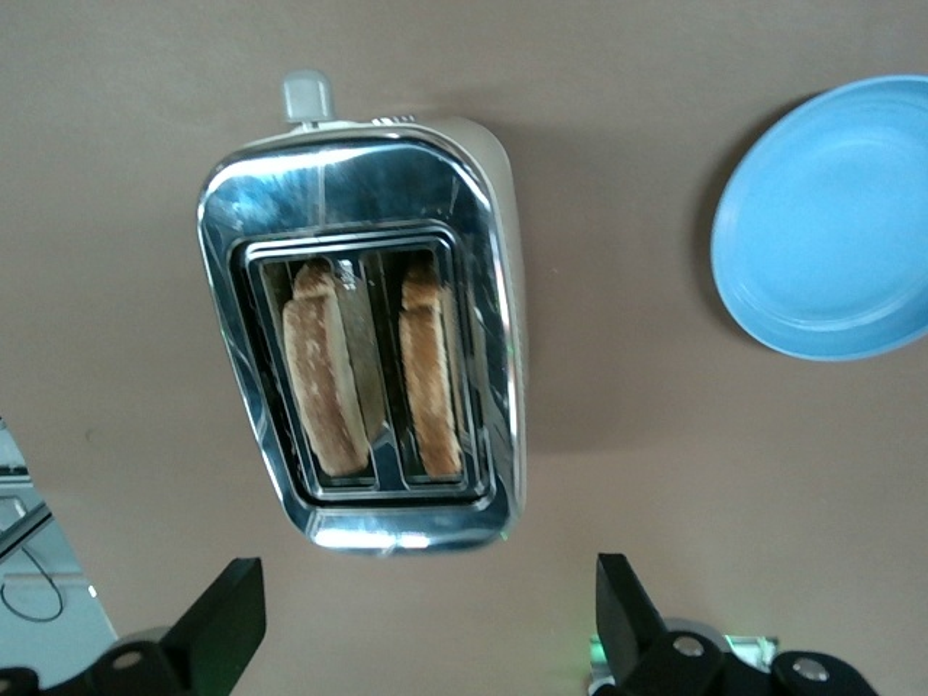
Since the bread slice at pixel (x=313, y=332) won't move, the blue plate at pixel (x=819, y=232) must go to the left in the image to meet it.
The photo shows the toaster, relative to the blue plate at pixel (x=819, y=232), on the left.
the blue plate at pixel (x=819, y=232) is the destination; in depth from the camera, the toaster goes farther
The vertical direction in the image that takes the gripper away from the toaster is down.
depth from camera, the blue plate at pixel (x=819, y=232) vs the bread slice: farther
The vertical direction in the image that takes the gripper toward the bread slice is up.
